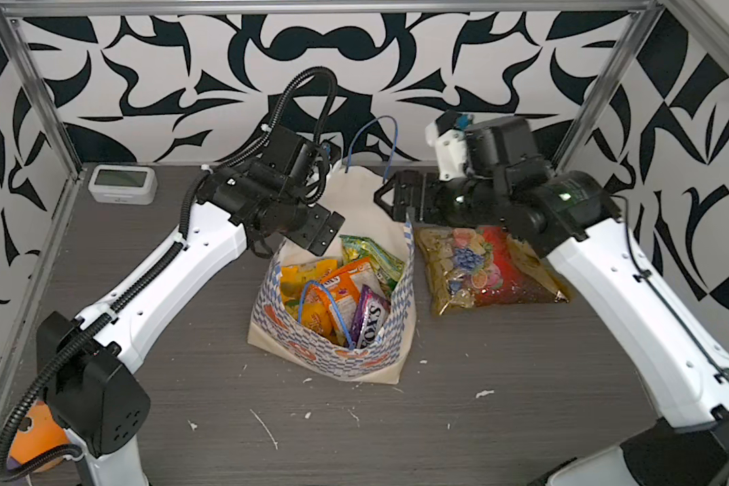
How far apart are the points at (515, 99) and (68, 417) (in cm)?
106.7
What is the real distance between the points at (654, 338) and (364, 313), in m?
0.436
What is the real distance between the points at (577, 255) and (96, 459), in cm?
51.4
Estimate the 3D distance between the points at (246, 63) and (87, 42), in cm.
31.5
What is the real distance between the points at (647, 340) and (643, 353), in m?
0.015
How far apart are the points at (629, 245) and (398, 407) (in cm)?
52.2
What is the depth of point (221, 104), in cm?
115.9
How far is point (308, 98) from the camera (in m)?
1.141
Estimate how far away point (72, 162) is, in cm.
124.0
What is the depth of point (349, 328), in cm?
82.9
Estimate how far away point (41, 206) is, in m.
1.153
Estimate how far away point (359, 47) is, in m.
1.050
